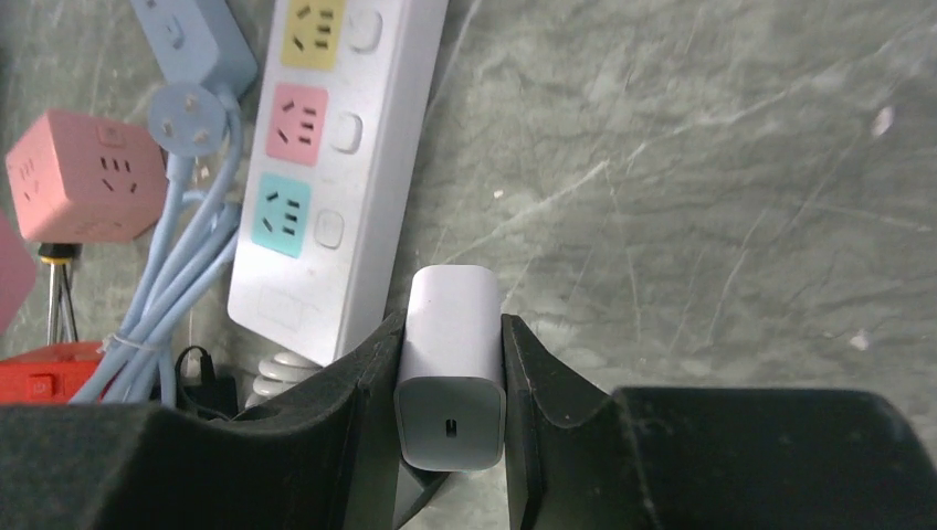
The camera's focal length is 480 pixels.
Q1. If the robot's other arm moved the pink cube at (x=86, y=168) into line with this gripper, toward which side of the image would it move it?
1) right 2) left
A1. 1)

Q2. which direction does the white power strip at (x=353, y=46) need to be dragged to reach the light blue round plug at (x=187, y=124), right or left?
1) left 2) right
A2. 1)

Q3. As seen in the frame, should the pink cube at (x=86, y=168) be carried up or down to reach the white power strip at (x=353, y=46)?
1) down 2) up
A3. 2)

